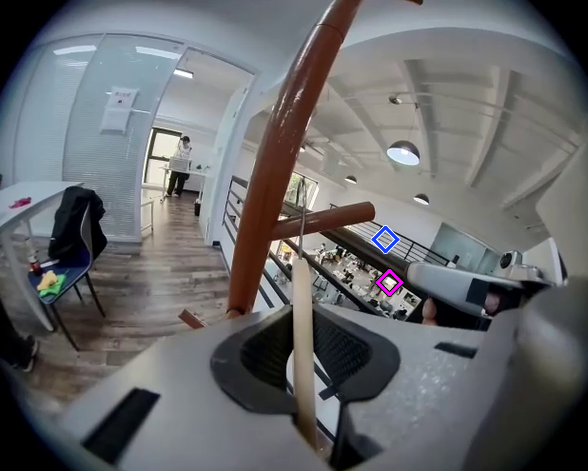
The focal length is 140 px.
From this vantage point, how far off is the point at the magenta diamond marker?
5.42 m
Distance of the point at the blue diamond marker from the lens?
5.38 m
